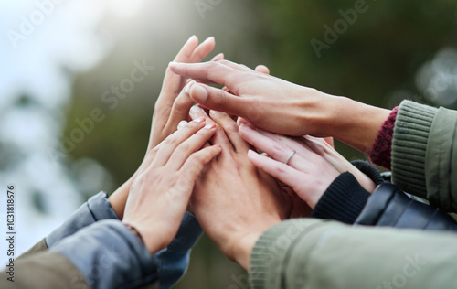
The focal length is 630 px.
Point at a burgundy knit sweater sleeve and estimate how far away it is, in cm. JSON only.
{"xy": [384, 142], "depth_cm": 65.8}
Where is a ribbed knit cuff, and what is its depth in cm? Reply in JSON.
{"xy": [411, 146], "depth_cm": 62.4}
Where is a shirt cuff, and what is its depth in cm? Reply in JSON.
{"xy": [83, 218], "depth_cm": 73.1}
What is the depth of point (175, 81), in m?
0.878
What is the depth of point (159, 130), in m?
0.850
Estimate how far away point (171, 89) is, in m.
0.880
